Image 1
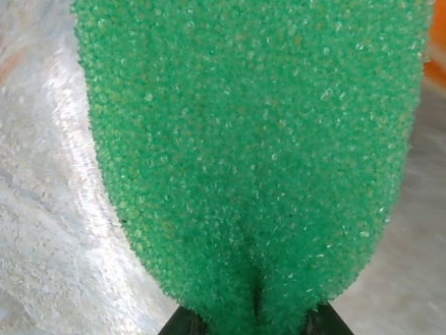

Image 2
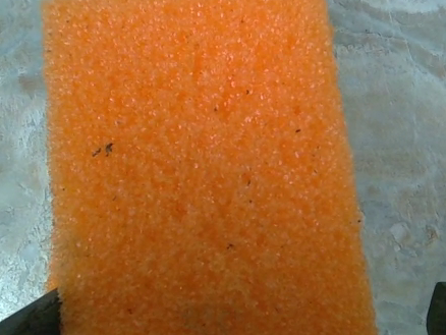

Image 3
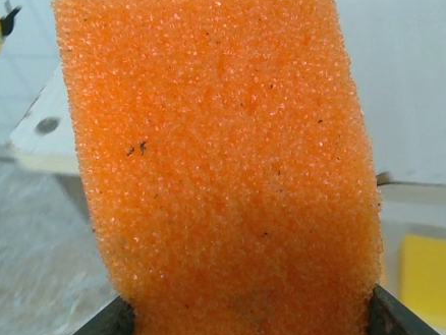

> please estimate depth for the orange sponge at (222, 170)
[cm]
8.7
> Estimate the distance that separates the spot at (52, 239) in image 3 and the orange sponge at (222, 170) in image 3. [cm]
56.7
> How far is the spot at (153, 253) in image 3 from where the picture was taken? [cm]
8.6
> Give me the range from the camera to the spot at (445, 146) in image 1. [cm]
19.7
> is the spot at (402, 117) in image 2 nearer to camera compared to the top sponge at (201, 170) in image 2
no
